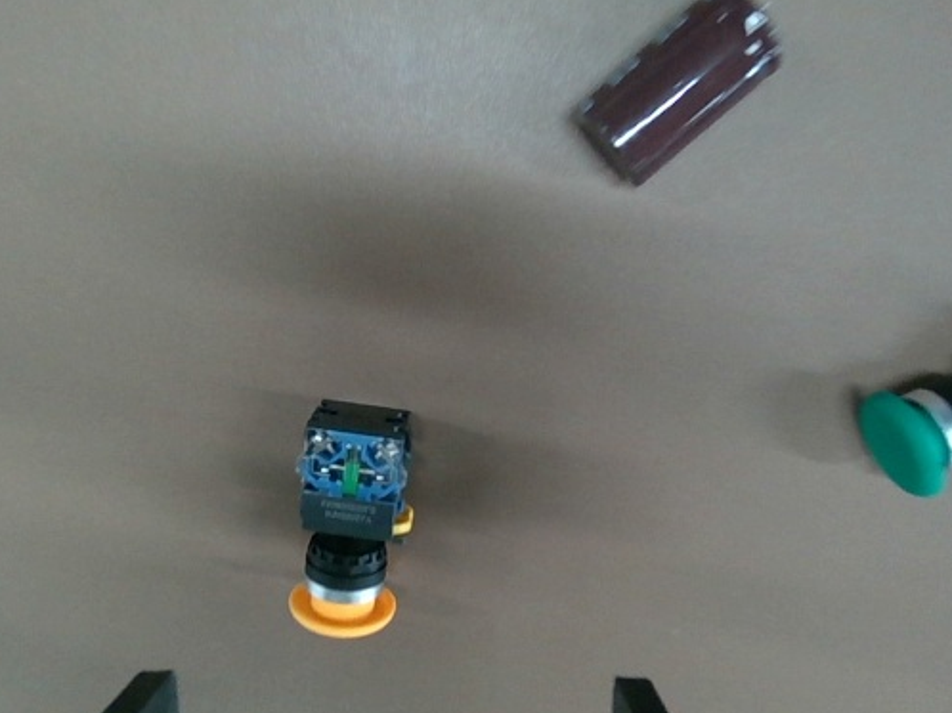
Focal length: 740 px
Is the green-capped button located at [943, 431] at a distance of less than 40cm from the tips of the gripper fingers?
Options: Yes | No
Yes
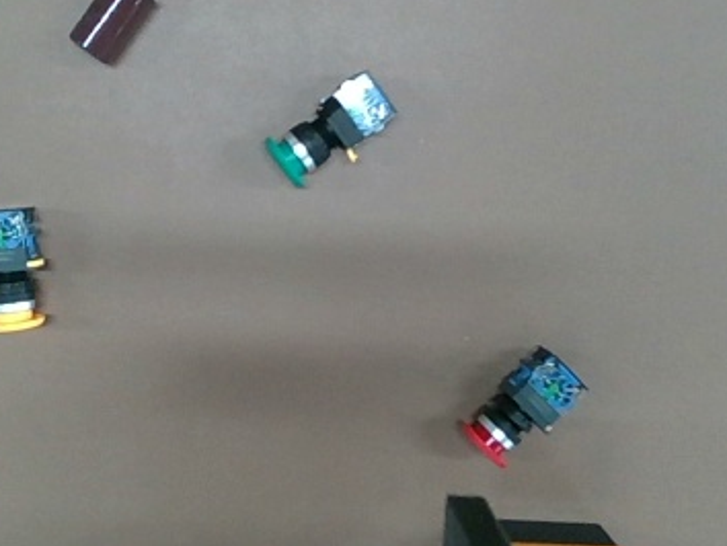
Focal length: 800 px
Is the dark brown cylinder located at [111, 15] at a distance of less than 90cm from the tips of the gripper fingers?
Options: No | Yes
Yes
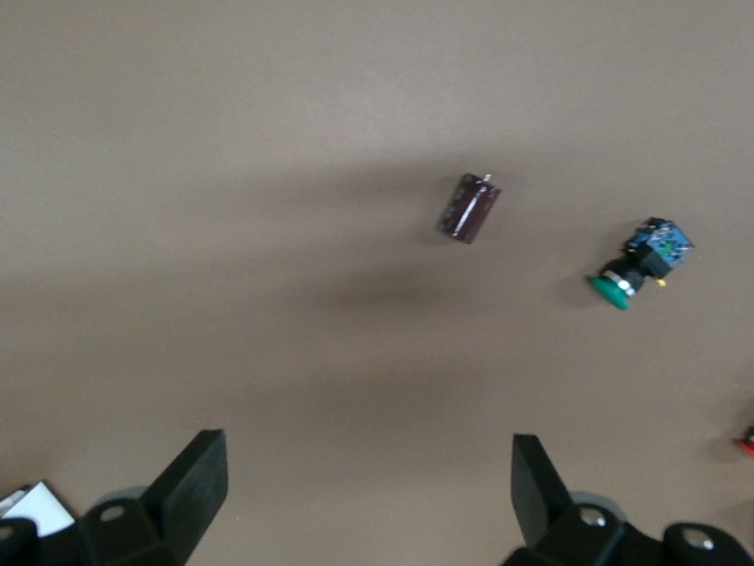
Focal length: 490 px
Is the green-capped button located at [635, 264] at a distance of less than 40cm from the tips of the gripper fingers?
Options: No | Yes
Yes
